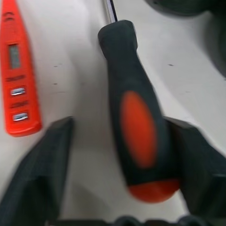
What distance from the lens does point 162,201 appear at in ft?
0.251

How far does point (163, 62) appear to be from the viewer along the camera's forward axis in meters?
0.115

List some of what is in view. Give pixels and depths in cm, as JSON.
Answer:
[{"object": "black-and-orange screwdriver", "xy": [138, 122], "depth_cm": 8.0}]

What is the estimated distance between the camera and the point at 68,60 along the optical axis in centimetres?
11.0

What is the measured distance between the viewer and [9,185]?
2.32 inches

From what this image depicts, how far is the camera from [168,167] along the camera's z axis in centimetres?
7.6

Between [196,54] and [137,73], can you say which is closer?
[137,73]

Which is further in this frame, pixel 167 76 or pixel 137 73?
pixel 167 76

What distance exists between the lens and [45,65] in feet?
0.354

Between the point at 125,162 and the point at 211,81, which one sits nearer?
the point at 125,162

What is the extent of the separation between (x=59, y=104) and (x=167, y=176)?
65mm

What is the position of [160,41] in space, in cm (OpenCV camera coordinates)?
(3.1, -4.6, 12.1)

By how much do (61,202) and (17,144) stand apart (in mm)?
39

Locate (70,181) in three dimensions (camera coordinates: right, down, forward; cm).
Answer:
(-2.0, 3.3, 8.8)

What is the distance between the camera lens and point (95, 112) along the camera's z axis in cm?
10.0

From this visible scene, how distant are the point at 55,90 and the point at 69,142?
0.032 m

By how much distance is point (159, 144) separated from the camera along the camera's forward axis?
3.03 inches
